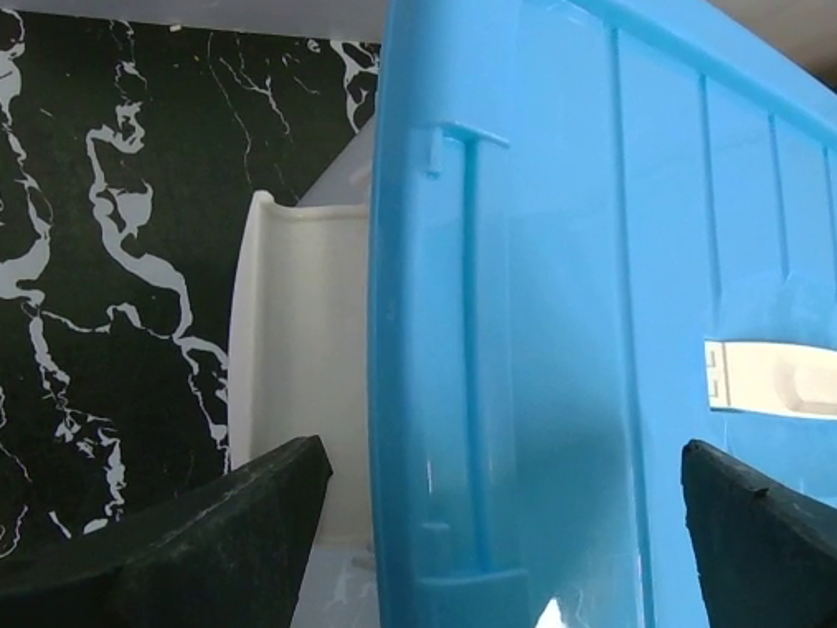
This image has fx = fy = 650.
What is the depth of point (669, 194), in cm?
18.4
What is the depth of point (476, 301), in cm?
13.1
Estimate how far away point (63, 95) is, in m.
0.247
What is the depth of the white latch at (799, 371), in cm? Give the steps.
Real size ~ 2.5 cm
Edges: (795, 415), (802, 346)
Size in pixels = sqrt((802 - 795)**2 + (415 - 346)**2) = 69 px
Distance from the camera = focal length * real size / size in pixels = 650 * 2.5 / 69 = 23.6 cm
